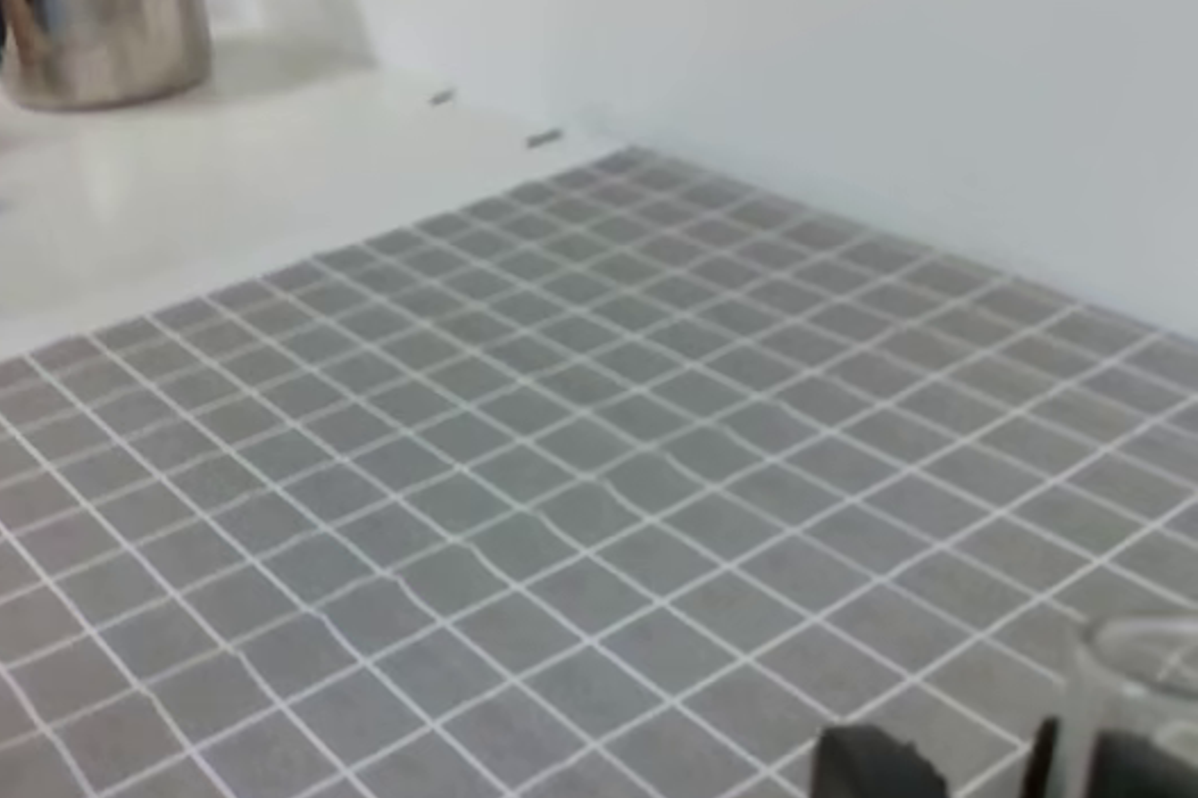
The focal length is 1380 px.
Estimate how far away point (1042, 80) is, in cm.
74.5
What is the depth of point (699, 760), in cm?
48.6
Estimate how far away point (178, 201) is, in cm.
100.6
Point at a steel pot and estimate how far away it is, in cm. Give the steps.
Location: (103, 28)
Edge pixels: (5, 31), (208, 31)
Apparent size = 208 − 5 = 203 px
Actual size ≈ 17.4 cm
Distance from the camera = focal length × actual size / apparent size = 1380 × 17.4 / 203 = 118.3 cm
